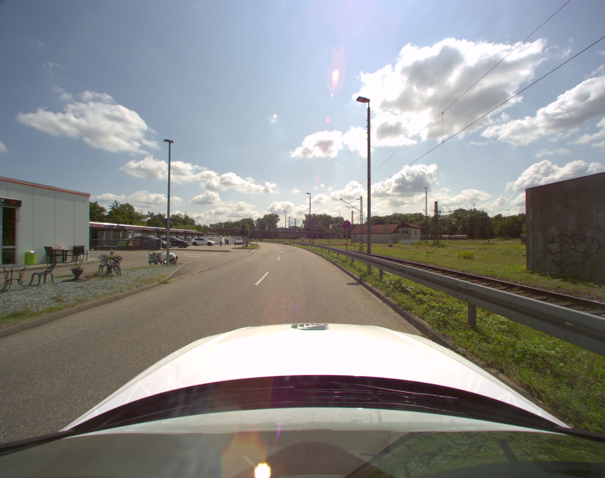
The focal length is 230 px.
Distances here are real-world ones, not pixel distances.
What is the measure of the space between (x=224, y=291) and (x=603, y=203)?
1374 centimetres

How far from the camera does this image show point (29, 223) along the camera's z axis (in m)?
12.3

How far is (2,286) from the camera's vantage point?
707 centimetres

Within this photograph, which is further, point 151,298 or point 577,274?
point 577,274

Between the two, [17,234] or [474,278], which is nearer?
[474,278]

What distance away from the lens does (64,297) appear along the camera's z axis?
19.4 ft

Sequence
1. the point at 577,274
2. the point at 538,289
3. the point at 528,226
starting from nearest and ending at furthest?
the point at 538,289
the point at 577,274
the point at 528,226

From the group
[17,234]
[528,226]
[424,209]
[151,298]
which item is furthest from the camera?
[424,209]

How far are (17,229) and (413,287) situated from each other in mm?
18739

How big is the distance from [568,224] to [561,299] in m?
5.42

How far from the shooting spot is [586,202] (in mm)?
8788

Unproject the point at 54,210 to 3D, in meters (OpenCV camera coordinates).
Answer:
(-14.90, -1.56, 13.39)

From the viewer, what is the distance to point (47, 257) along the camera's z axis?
13063 millimetres

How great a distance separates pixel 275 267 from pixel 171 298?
21.9 feet

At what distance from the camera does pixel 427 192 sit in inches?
1903

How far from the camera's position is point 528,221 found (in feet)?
35.6

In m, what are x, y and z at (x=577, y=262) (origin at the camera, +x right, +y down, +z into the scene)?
(10.82, 0.99, 9.06)

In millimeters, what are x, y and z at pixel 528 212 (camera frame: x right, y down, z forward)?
(10667, -1191, 10904)

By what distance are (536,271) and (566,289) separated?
156 inches

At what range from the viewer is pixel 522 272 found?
35.6 ft

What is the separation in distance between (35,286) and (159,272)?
394cm

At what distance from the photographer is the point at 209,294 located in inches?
259

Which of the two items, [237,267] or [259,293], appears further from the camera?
[237,267]
